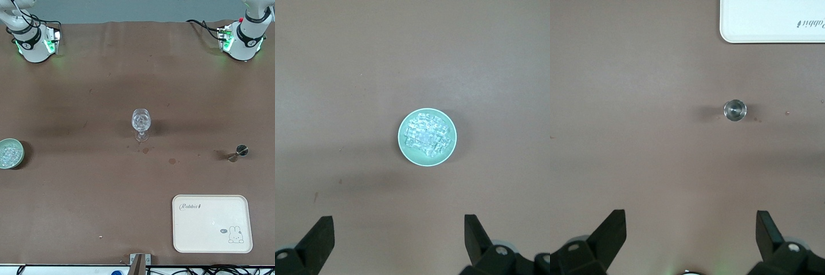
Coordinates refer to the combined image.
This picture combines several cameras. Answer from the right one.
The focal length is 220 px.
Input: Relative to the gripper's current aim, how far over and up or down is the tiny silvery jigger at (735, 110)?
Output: 77 mm to the right; 99 mm up.
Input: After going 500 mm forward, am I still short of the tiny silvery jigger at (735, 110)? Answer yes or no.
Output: No.
